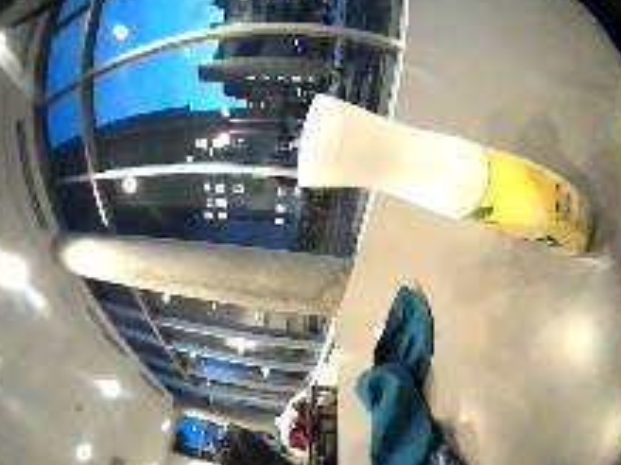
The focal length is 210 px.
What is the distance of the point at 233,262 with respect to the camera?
6.122 feet

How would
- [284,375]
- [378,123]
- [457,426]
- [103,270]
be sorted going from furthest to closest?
[284,375] > [103,270] > [457,426] > [378,123]

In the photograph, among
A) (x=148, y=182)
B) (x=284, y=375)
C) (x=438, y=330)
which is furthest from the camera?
(x=284, y=375)

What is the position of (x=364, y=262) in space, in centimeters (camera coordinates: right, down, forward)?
(20.4, 10.8, 79.6)

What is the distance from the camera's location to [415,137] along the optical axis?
106 mm

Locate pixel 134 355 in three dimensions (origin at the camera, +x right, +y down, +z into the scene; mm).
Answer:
(-3750, 2473, 3166)

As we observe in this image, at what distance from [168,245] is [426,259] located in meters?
2.21

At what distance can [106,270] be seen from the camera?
5.645ft

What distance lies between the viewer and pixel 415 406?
0.855ft

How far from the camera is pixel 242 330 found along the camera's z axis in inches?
132.48

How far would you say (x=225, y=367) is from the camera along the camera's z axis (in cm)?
414.8

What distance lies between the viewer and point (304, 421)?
135.4cm

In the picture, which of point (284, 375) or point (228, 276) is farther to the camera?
point (284, 375)

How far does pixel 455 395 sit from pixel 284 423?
1853 mm

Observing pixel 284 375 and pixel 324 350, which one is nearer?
pixel 324 350

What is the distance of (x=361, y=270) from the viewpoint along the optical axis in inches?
32.18

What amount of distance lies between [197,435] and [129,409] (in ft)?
8.68

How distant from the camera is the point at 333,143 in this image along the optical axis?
0.329ft

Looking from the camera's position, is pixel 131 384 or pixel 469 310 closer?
pixel 469 310

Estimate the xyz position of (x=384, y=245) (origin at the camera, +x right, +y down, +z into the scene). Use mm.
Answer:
(223, 34, 636)

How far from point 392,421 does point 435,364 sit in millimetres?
117

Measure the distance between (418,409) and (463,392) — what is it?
0.315 feet

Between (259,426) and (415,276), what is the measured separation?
6651mm
